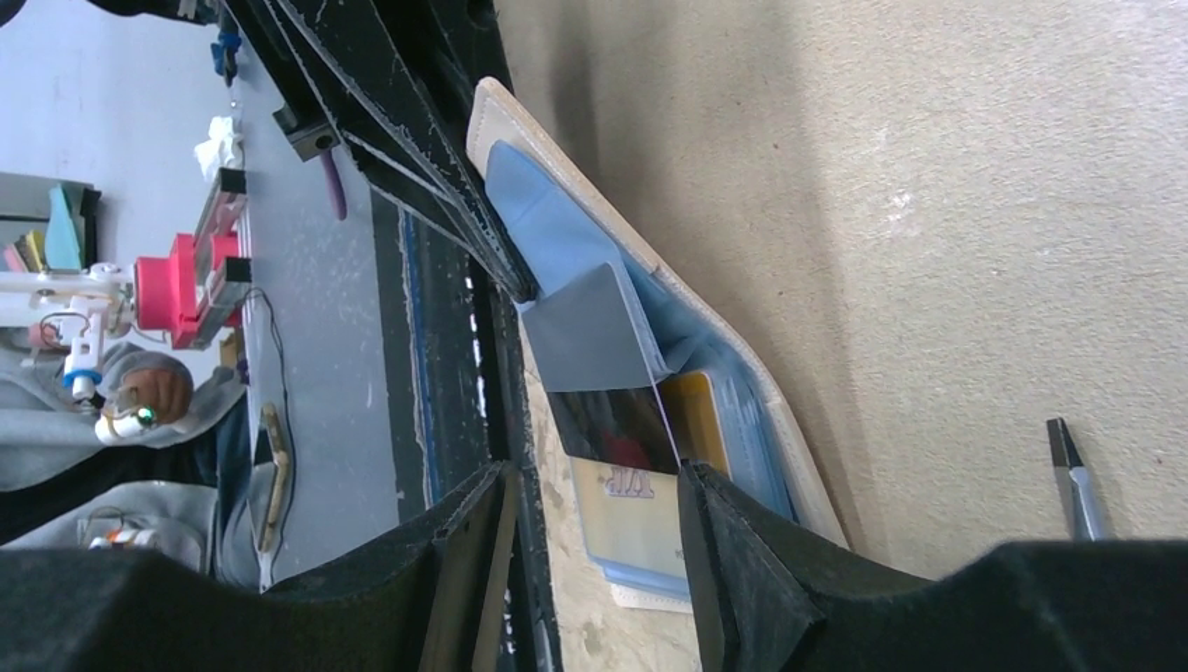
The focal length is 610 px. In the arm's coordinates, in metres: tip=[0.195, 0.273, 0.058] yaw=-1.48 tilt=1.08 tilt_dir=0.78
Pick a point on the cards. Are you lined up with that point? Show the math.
Cards: pixel (633, 514)
Where the gripper would land, going straight down: (652, 440)
Error right in the picture ≈ -0.019 m
Error up in the picture ≈ -0.027 m
Picture right, in the arm's axes = (cos(yaw), sin(yaw)) = (cos(-1.48), sin(-1.48)) = (0.091, -0.996)
Picture up, in the arm's axes = (-sin(yaw), cos(yaw)) = (0.996, 0.091)
Move = error right × picture right + error up × picture up = -0.019 × (0.091, -0.996) + (-0.027) × (0.996, 0.091) = (-0.029, 0.016) m
New position = tip + move = (0.195, 0.273) + (-0.029, 0.016) = (0.166, 0.289) m
Distance to move = √((-0.029)² + 0.016²) = 0.033 m
Lined up (within 0.02 m)? 0.033 ≥ 0.02, so no
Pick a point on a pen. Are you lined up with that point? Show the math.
Pen: pixel (1071, 475)
Where the gripper would land, going straight down: (652, 440)
Error right in the picture ≈ 0.085 m
Error up in the picture ≈ 0.004 m
Picture right, in the arm's axes = (cos(yaw), sin(yaw)) = (cos(-1.48), sin(-1.48)) = (0.091, -0.996)
Picture up, in the arm's axes = (-sin(yaw), cos(yaw)) = (0.996, 0.091)
Move = error right × picture right + error up × picture up = 0.085 × (0.091, -0.996) + 0.004 × (0.996, 0.091) = (0.012, -0.084) m
New position = tip + move = (0.195, 0.273) + (0.012, -0.084) = (0.207, 0.189) m
Distance to move = √(0.012² + (-0.084)²) = 0.085 m
Lined up (within 0.02 m)? 0.085 ≥ 0.02, so no
